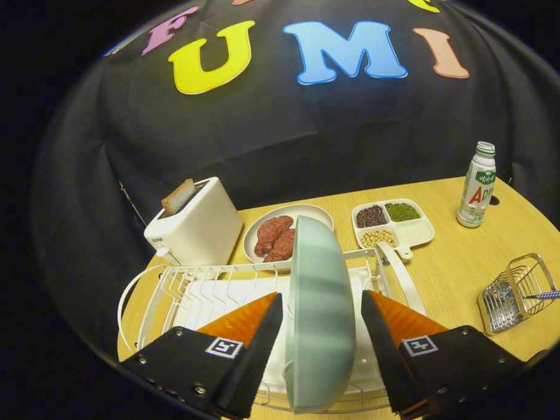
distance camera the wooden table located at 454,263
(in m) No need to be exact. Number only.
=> 0.23
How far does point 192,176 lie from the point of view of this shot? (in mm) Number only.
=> 685
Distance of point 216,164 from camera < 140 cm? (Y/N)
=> Y
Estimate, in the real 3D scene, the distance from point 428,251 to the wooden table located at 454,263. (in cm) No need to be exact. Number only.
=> 6
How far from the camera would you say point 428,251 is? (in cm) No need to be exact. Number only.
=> 28
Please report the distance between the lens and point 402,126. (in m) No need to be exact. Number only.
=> 0.52
